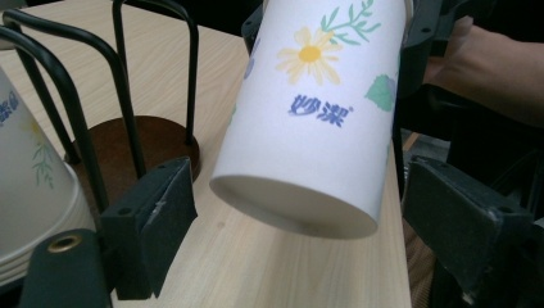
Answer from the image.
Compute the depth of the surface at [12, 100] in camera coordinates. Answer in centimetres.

It's 10.9 cm away.

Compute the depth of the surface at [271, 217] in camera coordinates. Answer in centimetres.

It's 10.3 cm away.

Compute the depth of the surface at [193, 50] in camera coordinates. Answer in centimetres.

It's 20.6 cm away.

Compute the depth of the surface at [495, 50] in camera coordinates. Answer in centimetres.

It's 25.1 cm away.

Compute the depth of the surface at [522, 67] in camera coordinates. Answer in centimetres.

It's 25.6 cm away.

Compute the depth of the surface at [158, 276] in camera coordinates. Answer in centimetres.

It's 7.4 cm away.

